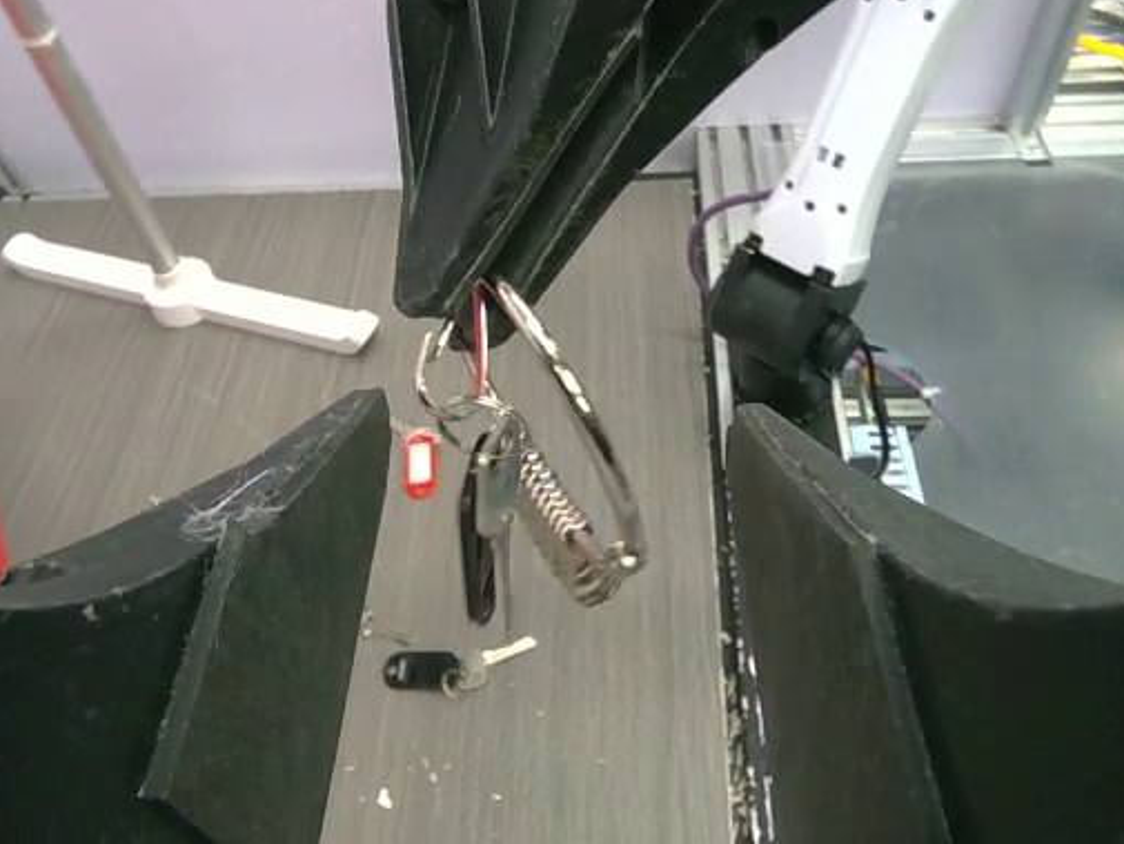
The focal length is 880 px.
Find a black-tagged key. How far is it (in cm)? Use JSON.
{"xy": [412, 671], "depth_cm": 52.2}
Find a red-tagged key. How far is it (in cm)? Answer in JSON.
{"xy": [421, 444], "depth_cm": 62.7}
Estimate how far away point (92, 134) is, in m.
0.601
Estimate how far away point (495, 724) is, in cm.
50.3
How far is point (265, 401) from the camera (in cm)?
67.0
